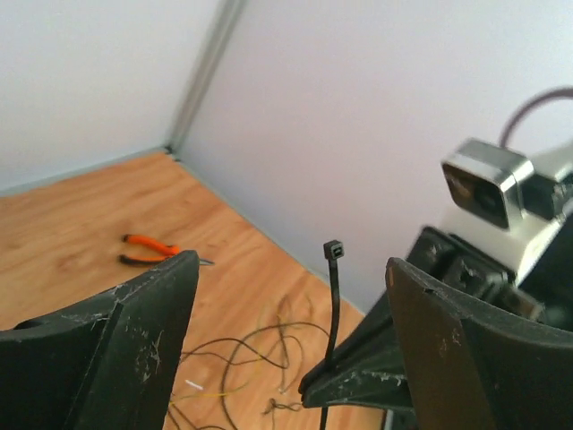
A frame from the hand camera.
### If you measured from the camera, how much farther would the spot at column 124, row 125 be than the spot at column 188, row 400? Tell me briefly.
0.246m farther.

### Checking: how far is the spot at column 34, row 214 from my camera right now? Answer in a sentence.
It's 0.539m away.

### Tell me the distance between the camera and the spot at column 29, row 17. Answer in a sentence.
It's roughly 0.432m from the lens.

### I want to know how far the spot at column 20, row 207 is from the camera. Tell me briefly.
Close to 0.535m.

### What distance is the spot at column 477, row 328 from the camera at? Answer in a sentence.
The spot at column 477, row 328 sits about 0.076m away.

